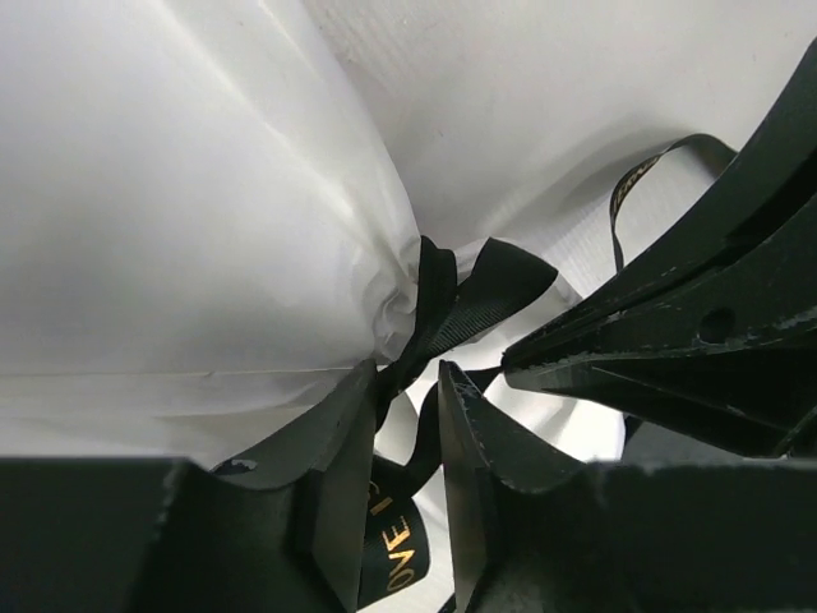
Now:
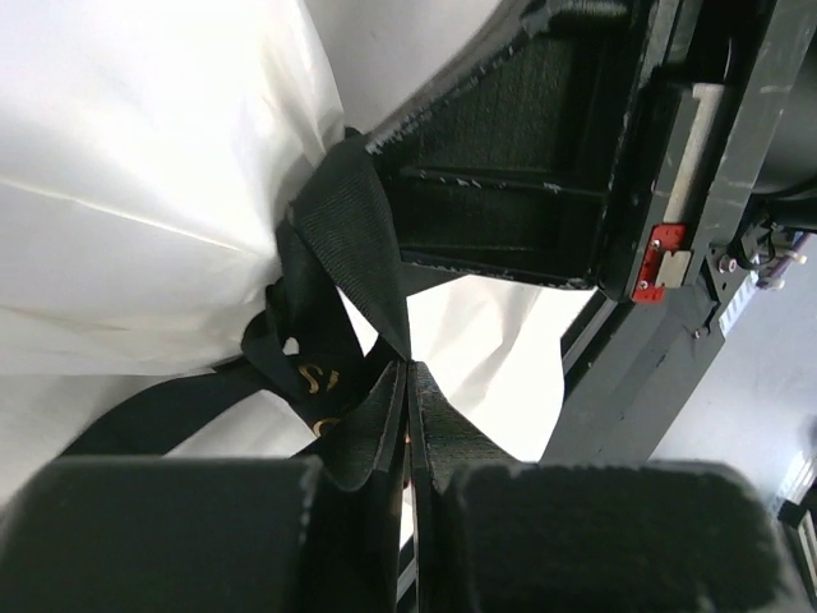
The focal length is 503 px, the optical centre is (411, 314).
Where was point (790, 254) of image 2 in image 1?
out of view
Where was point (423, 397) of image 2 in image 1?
on the gripper
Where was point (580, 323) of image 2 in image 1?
hidden
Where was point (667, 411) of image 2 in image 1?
hidden
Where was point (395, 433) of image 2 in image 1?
on the gripper
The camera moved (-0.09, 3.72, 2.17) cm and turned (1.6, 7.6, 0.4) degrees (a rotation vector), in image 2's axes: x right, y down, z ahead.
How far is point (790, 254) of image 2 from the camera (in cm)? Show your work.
Match in image 1: out of view, so can't triangulate
Depth ≈ 43.1 cm
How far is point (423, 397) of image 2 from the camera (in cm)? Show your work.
Match in image 1: it moves with the camera, so can't triangulate
Depth ≈ 11.1 cm
